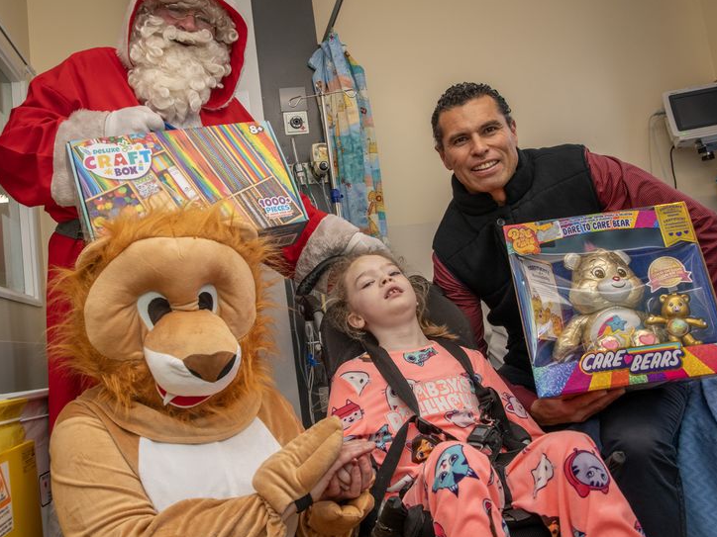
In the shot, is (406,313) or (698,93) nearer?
(406,313)

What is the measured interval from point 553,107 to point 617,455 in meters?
3.02

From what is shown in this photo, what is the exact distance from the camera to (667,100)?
3951mm

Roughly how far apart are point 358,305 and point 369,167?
148 cm

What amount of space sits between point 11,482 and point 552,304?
1.26 meters

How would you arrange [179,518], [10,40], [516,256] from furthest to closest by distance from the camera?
[10,40] → [516,256] → [179,518]

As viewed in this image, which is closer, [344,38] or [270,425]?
[270,425]

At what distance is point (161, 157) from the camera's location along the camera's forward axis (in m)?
1.42

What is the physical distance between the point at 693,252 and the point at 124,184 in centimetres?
133

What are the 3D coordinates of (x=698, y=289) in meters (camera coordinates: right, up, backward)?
(0.80, -0.05, -1.58)

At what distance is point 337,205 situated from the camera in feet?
10.4

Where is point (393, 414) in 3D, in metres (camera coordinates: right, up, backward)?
(0.09, -0.37, -1.69)

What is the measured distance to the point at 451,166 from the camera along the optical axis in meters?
2.13

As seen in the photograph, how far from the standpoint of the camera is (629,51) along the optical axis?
415cm

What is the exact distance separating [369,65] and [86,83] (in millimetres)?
2256

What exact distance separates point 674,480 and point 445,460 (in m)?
0.55

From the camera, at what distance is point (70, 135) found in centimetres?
151

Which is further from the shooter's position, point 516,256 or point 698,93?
point 698,93

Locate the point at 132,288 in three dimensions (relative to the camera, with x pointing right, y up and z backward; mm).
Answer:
(-426, -37, -1220)

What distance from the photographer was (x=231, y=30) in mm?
2021

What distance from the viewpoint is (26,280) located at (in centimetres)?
292

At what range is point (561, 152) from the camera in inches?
81.8

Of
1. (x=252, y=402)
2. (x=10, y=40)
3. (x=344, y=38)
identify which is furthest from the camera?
(x=344, y=38)
